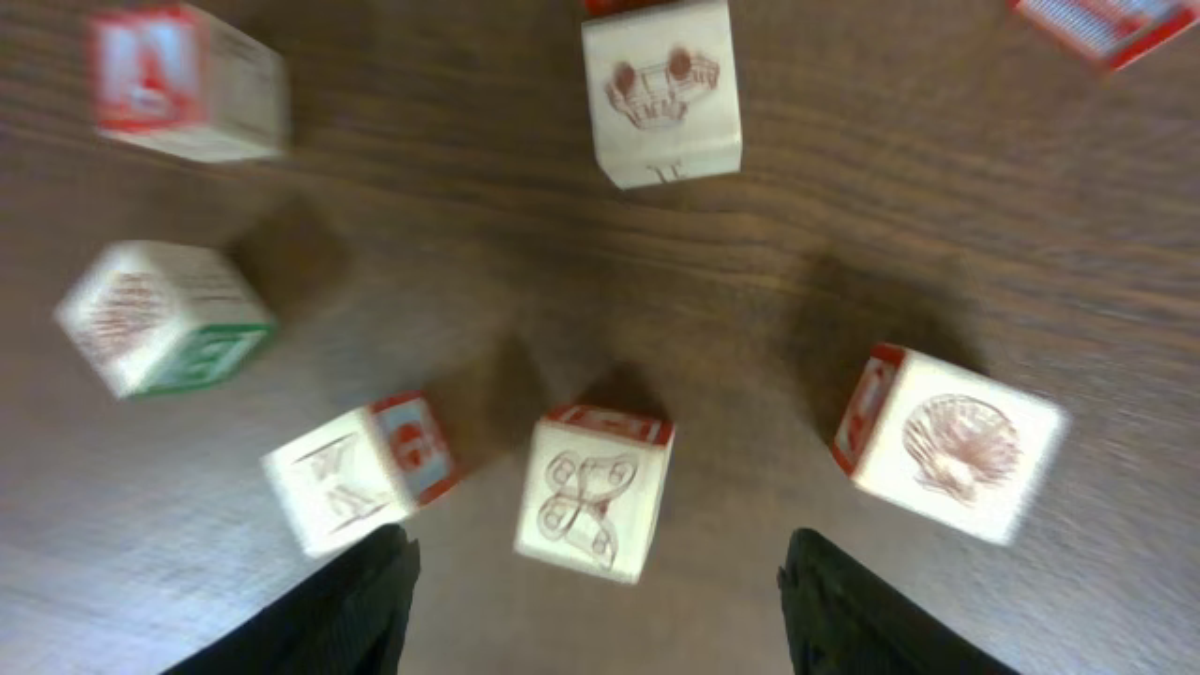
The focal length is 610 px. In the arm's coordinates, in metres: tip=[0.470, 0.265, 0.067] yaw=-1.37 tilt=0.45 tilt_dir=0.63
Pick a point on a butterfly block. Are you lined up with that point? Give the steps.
Butterfly block: at (602, 449)
Going straight down, the gripper lands at: (635, 481)
Error right in the picture ≈ -0.009 m
Error up in the picture ≈ 0.008 m
Picture right, in the arm's axes = (cos(yaw), sin(yaw)) = (cos(-1.37), sin(-1.37)) = (0.199, -0.980)
Picture up, in the arm's axes = (-sin(yaw), cos(yaw)) = (0.980, 0.199)
Move = error right · picture right + error up · picture up = -0.009 · (0.199, -0.980) + 0.008 · (0.980, 0.199) = (0.006, 0.010) m
New position = tip + move = (0.470, 0.265) + (0.006, 0.010) = (0.476, 0.275) m
Distance to move = √(0.006² + 0.010²) = 0.012 m
Lined up (within 0.02 m)? 0.012 < 0.02, so yes
